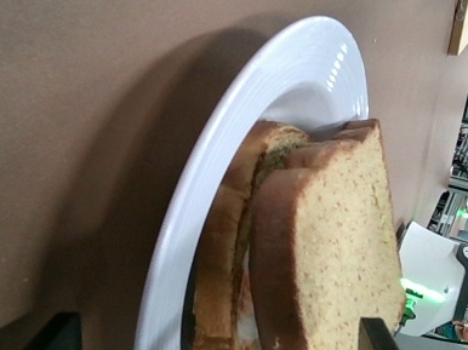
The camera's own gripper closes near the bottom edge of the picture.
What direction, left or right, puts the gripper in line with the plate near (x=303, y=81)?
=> right
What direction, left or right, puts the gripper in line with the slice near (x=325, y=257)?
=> right
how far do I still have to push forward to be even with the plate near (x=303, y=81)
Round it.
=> about 5 cm
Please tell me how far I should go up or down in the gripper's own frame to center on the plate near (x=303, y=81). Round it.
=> 9 cm up
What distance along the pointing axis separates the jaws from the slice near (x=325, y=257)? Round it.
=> about 3 cm
